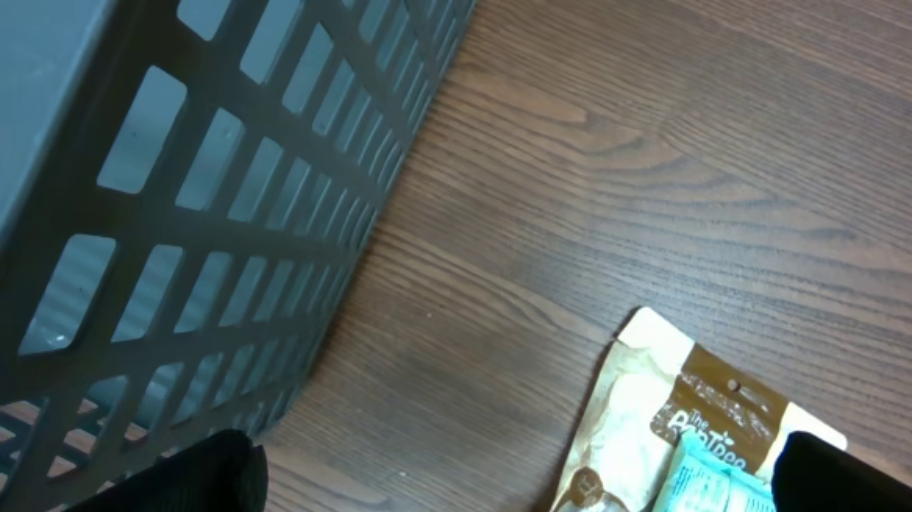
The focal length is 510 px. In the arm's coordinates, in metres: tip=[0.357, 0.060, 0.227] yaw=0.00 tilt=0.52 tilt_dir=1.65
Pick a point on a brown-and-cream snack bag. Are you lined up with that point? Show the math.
Brown-and-cream snack bag: at (672, 391)
Where the gripper would land: (516, 357)
Offset right in the image ~ 0.096 m
Offset up in the image ~ -0.019 m
Image right, in the arm's axes = (cos(yaw), sin(yaw)) = (cos(0.00), sin(0.00)) = (1.000, 0.000)
Image up, in the arm's axes = (-sin(yaw), cos(yaw)) = (0.000, 1.000)
Move = offset right * image right + offset up * image up = 0.096 * (1.000, 0.000) + (-0.019) * (0.000, 1.000) = (0.096, -0.019) m
New position = tip + move = (0.357, 0.060) + (0.096, -0.019) = (0.453, 0.041) m
Distance to move = sqrt(0.096**2 + (-0.019)**2) = 0.098 m
Lined up (within 0.02 m)? 0.098 >= 0.02, so no
